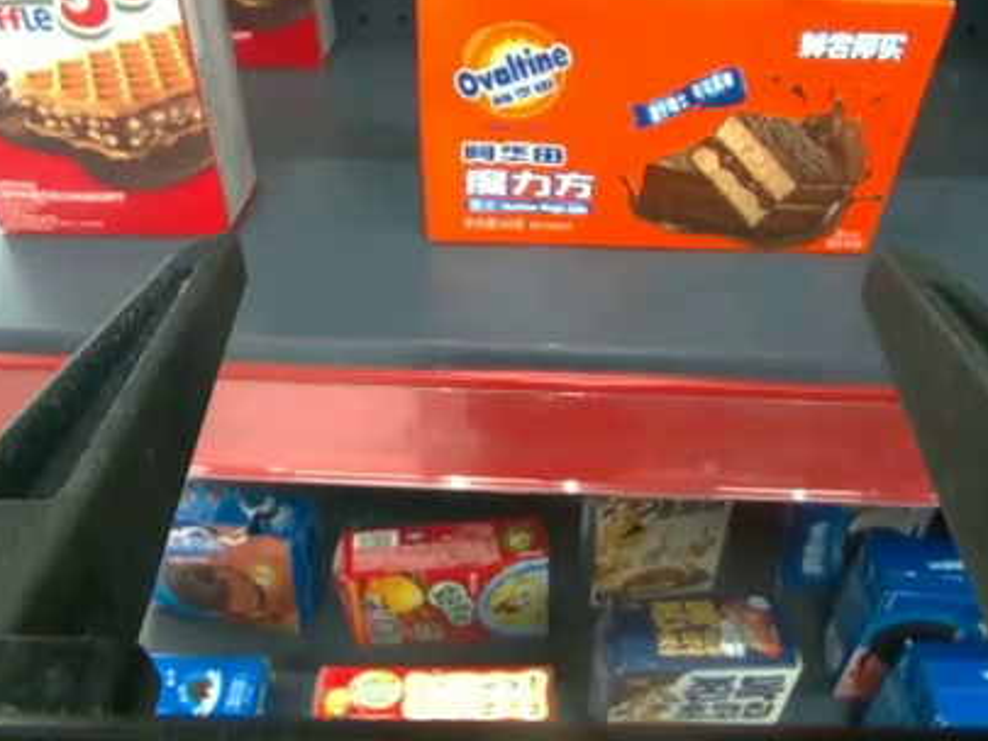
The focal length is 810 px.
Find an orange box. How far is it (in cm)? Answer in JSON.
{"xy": [672, 103], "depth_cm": 27.1}
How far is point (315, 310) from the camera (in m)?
0.278
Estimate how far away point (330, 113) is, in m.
0.399
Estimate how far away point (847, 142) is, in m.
0.276
